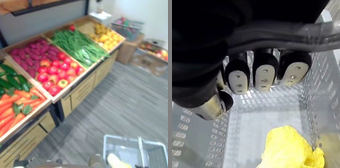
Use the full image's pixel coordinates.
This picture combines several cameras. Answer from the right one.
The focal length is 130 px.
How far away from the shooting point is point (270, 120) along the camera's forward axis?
1.065ft

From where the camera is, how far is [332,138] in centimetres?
16.4

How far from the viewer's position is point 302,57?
83 mm

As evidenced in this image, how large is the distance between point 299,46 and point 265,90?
0.05m

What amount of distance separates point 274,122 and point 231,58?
26.5 cm

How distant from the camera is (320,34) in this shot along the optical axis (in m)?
0.07

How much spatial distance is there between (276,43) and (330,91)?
13.2cm

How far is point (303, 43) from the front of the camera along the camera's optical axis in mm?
72

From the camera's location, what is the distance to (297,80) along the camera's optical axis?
104 millimetres

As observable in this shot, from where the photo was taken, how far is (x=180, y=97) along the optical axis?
0.184ft

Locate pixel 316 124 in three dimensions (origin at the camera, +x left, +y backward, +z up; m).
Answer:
(-0.099, -0.227, -0.067)

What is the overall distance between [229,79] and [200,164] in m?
0.21

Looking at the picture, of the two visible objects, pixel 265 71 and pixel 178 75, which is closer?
pixel 178 75

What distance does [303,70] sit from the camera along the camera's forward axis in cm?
9.2

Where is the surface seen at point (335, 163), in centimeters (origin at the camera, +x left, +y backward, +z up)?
(-9.0, -15.6, -9.1)

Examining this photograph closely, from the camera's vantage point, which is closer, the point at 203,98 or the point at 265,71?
the point at 203,98

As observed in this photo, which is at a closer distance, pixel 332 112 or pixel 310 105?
pixel 332 112

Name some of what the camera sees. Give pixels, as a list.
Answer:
- grey plastic basket (188, 160)
- yellow vegetable (286, 165)
